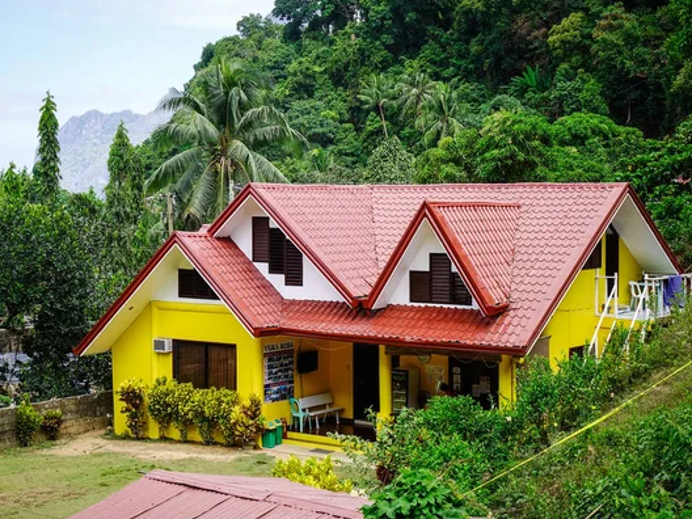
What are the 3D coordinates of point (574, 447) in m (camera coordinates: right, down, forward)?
(2.80, 2.30, 11.31)

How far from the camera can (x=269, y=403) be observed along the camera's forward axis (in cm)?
2009

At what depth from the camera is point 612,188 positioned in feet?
64.2

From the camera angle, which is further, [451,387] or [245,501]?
[451,387]

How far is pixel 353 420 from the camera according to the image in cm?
2117

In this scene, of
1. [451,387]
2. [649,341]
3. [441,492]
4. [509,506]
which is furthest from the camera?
[451,387]

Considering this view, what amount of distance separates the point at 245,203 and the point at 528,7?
41586 millimetres

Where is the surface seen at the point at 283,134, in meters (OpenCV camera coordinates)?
(-2.12, -4.25, 31.36)

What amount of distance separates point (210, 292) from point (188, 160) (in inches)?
444

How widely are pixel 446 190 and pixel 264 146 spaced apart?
38.2ft

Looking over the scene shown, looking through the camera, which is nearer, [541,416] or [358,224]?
[541,416]

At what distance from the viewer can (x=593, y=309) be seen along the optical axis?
19905mm

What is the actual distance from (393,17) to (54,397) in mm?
49449

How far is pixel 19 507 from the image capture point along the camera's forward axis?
15723mm

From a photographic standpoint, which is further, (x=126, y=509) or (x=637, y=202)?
(x=637, y=202)

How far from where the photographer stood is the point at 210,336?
20.6 metres

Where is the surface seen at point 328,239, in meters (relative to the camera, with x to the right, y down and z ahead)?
(-0.39, -0.45, 20.25)

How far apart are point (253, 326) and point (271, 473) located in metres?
4.04

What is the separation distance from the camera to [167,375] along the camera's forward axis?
2121 cm

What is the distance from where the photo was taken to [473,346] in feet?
56.2

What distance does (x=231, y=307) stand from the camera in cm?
1935

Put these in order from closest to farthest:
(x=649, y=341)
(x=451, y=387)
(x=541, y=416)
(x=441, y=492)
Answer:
1. (x=441, y=492)
2. (x=541, y=416)
3. (x=649, y=341)
4. (x=451, y=387)

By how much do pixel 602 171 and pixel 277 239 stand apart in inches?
558
